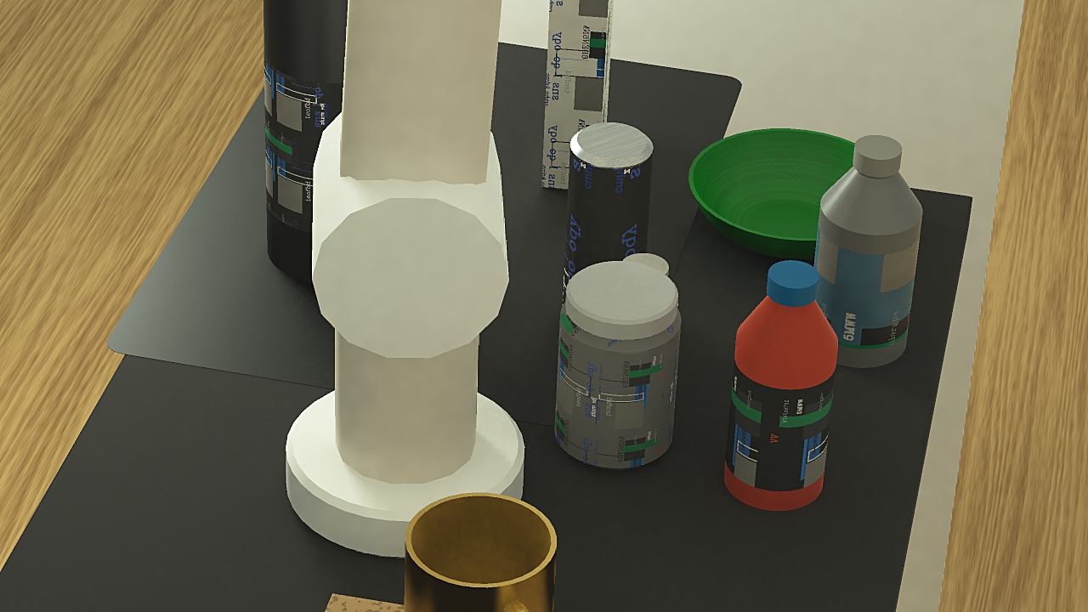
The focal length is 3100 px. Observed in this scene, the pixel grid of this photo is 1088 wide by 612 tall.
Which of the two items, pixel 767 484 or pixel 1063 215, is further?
pixel 1063 215

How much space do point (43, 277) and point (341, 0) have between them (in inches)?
62.37

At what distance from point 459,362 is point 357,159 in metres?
0.15

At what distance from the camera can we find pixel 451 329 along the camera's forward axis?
5.758ft

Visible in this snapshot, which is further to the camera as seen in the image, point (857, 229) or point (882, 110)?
point (882, 110)

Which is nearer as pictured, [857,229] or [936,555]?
[857,229]

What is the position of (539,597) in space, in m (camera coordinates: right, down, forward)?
(-0.002, 0.151, 1.611)

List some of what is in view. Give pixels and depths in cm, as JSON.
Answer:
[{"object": "bottle", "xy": [869, 255], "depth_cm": 196.5}, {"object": "can", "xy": [607, 196], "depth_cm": 197.2}]

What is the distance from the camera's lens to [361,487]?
1.83 m

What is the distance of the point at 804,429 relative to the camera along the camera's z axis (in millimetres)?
1855

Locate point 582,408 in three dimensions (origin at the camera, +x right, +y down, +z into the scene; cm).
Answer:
(2.4, 6.2, 188.8)

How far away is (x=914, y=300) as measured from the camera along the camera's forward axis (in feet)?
6.83

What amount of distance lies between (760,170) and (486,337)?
269 mm

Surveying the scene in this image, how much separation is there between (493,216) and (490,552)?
7.69 inches

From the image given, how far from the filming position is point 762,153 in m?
2.18

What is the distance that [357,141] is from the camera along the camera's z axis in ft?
5.64

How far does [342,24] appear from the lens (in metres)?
1.96

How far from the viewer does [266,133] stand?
2.04 m
